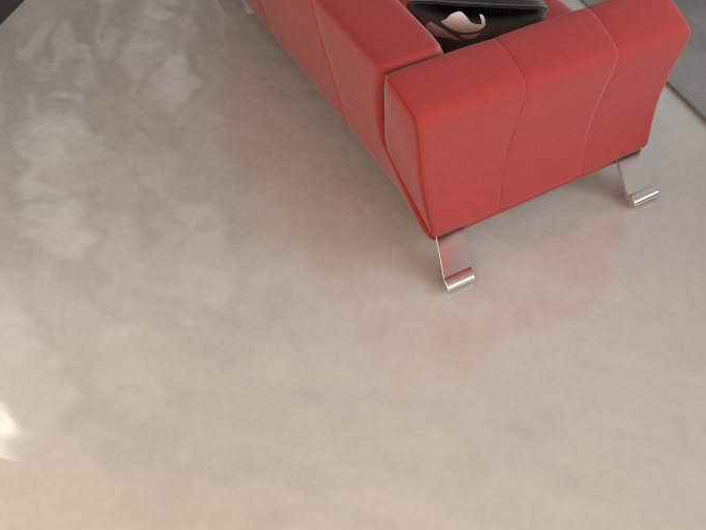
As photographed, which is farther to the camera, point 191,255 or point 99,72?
point 99,72

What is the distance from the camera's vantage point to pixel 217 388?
107 inches

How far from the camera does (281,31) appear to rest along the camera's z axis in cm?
332

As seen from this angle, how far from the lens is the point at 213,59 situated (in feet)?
12.1

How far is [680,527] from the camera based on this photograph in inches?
94.6

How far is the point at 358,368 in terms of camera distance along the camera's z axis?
2.74 meters

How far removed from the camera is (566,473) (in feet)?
8.22

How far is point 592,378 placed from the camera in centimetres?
270

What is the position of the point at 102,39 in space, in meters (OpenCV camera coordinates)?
(-1.02, -0.92, 3.80)

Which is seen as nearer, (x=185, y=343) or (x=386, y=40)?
(x=386, y=40)

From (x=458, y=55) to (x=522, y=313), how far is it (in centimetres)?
82

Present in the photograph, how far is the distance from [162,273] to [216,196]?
0.37 m

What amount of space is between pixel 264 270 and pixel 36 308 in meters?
0.73

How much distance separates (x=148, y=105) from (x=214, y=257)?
827 millimetres

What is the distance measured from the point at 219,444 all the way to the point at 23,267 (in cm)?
97

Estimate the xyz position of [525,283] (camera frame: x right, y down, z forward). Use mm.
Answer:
(536, 58, 2928)

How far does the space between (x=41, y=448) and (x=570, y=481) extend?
1468mm

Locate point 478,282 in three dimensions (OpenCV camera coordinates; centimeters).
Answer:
(39, 6, 293)

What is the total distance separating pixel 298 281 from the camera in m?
2.96

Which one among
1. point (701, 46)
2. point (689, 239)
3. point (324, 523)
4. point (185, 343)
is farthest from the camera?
point (701, 46)

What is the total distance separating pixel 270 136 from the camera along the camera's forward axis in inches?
134

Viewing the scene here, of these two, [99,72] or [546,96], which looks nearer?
[546,96]

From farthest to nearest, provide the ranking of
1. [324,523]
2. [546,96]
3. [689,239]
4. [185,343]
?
[689,239] → [185,343] → [546,96] → [324,523]
